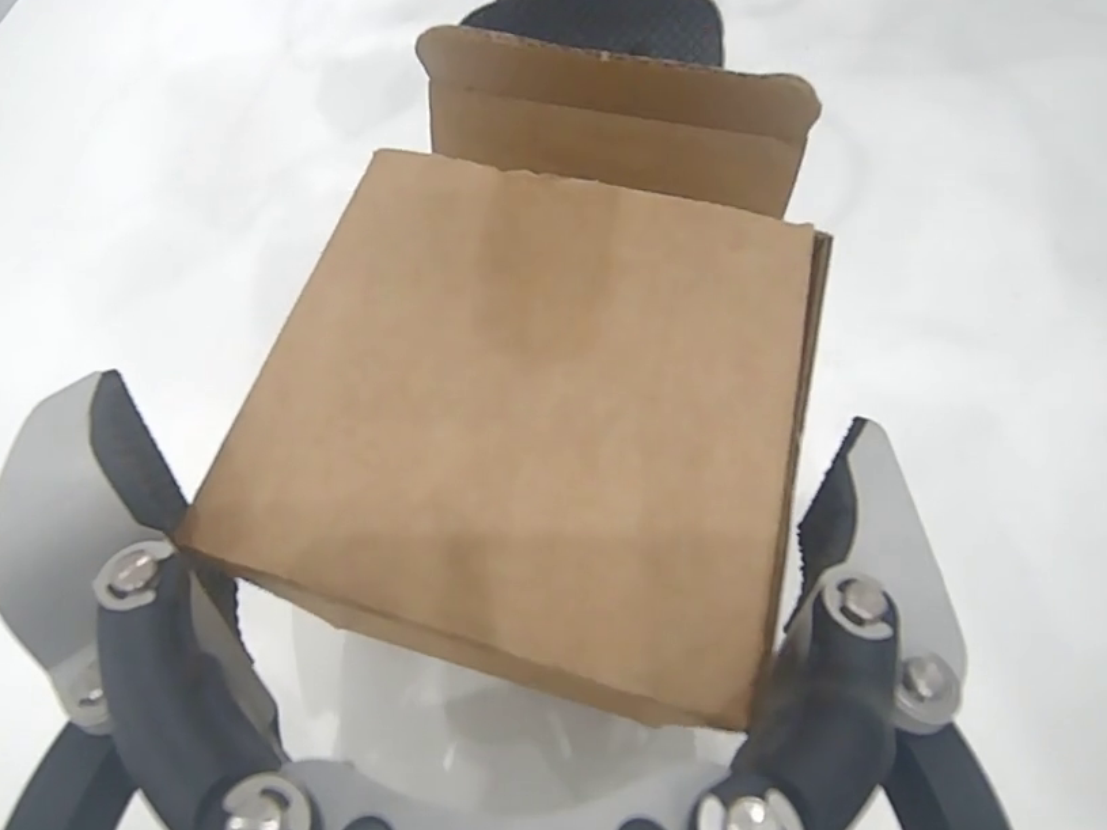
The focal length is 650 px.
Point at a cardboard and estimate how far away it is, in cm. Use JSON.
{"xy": [514, 439], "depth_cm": 9.4}
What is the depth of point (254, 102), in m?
0.264
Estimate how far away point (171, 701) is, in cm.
6.9
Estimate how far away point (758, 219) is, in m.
0.107
